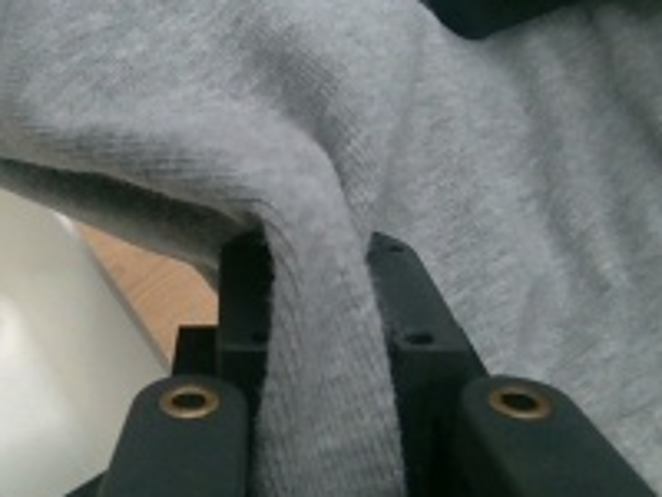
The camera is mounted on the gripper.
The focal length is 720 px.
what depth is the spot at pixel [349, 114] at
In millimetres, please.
107
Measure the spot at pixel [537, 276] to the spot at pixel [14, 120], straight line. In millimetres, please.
99
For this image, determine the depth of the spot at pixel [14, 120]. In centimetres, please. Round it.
9
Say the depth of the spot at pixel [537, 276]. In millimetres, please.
144
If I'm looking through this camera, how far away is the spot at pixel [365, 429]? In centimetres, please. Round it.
8
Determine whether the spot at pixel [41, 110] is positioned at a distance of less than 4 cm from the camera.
No
